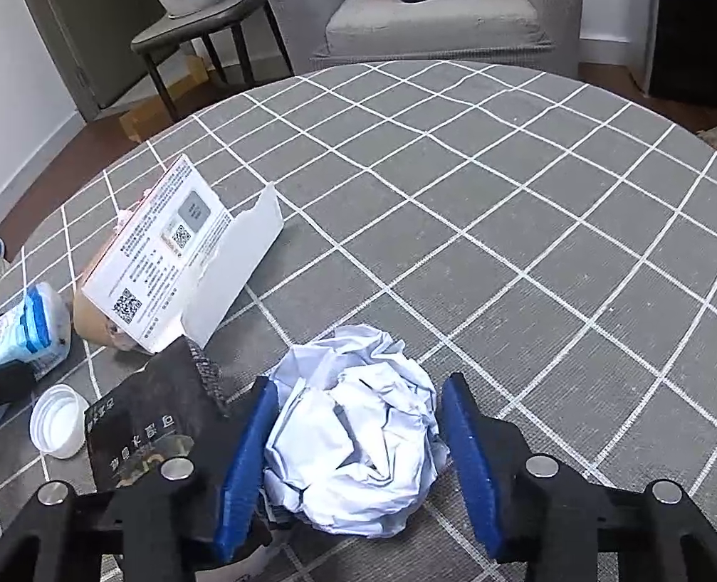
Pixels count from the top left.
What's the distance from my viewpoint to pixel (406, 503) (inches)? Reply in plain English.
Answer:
Relative to the camera, pixel (406, 503) sits at a depth of 3.7 inches.
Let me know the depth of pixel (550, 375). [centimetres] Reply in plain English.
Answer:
Measured from the camera, pixel (550, 375) is 12.9 centimetres away.
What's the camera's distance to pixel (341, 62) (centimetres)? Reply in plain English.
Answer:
Pixel (341, 62) has a depth from the camera of 89.8 centimetres.
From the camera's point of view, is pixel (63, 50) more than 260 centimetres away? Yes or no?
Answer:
no
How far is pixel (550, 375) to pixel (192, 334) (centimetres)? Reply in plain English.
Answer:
The distance of pixel (550, 375) from pixel (192, 334) is about 12.3 centimetres.
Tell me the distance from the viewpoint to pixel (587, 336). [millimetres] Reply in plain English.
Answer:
The z-distance from the camera to pixel (587, 336) is 134 millimetres.
